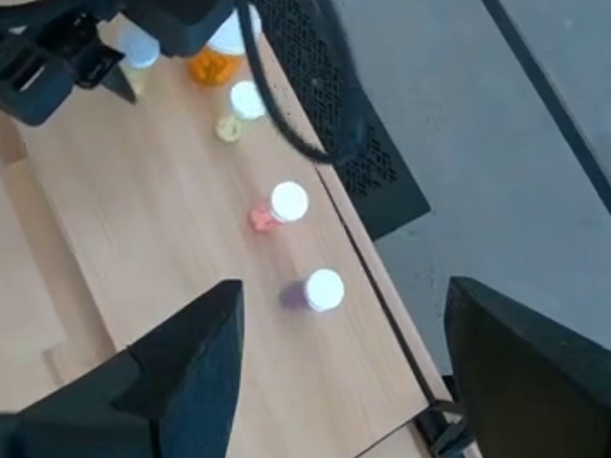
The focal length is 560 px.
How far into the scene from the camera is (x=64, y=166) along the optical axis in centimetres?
40.9

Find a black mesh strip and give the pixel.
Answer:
(331,119)

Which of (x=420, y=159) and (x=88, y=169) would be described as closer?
(x=88, y=169)

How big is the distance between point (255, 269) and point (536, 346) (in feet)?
1.203

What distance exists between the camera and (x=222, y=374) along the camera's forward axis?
87 millimetres

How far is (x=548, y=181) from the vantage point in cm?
178.5

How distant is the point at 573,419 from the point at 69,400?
5.7cm

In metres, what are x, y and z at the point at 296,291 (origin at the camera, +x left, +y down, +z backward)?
(0.007, 0.049, -0.442)

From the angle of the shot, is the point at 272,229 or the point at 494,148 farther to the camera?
the point at 494,148

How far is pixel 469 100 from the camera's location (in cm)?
177.4

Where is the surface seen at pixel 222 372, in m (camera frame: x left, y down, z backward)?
(0.013, 0.022, -0.087)

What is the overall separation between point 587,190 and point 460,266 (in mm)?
593

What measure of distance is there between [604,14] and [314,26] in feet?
5.699

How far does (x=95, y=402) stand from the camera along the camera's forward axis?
0.061m

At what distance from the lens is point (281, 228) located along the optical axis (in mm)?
452

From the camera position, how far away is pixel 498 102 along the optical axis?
181.7 cm

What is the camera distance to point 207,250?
1.403ft

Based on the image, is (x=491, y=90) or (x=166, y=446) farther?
(x=491, y=90)
